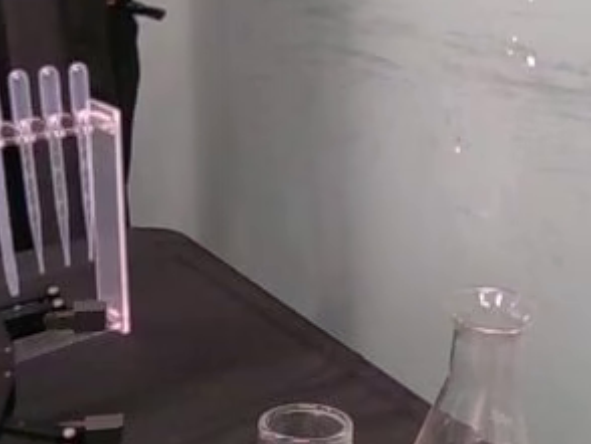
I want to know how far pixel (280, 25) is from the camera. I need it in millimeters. 1114
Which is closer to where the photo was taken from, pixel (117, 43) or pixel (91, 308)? pixel (91, 308)
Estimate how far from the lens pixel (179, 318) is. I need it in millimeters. 688
